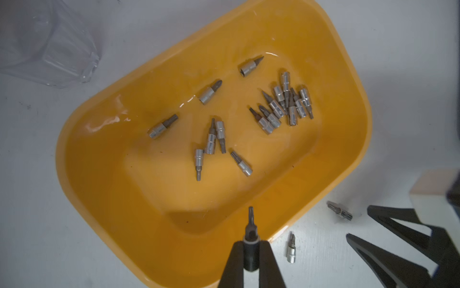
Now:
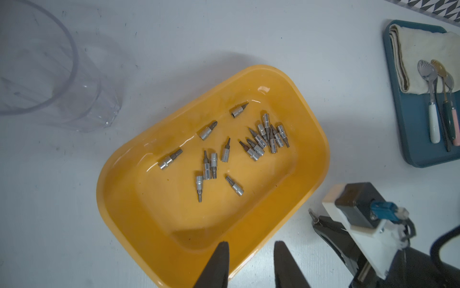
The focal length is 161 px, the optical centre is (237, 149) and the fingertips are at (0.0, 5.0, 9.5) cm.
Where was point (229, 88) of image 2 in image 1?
[238, 29]
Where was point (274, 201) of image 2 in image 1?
[291, 186]
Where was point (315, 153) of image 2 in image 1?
[348, 128]
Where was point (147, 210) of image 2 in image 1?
[137, 187]
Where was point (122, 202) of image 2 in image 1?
[98, 176]
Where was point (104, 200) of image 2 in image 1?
[67, 176]
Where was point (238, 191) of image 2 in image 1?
[245, 170]
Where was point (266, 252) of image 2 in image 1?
[277, 242]
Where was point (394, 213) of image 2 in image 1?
out of view
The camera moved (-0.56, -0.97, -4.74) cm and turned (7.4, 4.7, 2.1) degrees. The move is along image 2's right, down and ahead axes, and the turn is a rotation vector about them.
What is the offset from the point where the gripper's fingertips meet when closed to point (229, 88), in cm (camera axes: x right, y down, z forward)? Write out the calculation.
Same point in image 1: (238, 29)
Lens distortion: small
Without the rotation = (238, 29) rotated by (-7.4, -4.7, -2.1) degrees = (222, 59)
Shift in y = 59 − 88 = -29 px
Pixels from centre = 59 − 149 = -90 px
Depth = (focal length × move down − pixels from centre × move ahead) ÷ shift = (161 × (-0.97) − (-90) × (-4.74)) ÷ (-29) = (-156.17 − 426.6) ÷ (-29) = -582.77 ÷ (-29) = 20.1 cm
Right of the camera ≈ -1.0 cm
Down from the camera ≈ -7.1 cm
Offset = (right, down, depth) − fingertips = (-1.0, -7.1, 20.1) − (0.0, 5.0, 9.5) = (-1.0, -12.1, 10.6) cm
Between the fingers? no
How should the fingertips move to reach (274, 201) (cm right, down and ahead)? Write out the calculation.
Same point in image 1: (291, 186)
Lens distortion: small
Without the rotation = (291, 186) rotated by (-7.4, -4.7, -2.1) degrees = (280, 206)
Shift in x = 280 − 274 = 6 px, too small to triangulate
Depth ≈ 22.8 cm
Right of the camera ≈ 5.3 cm
Down from the camera ≈ 6.9 cm
Offset = (right, down, depth) − fingertips = (5.3, 6.9, 22.8) − (0.0, 5.0, 9.5) = (5.3, 1.9, 13.3) cm
Between the fingers? no
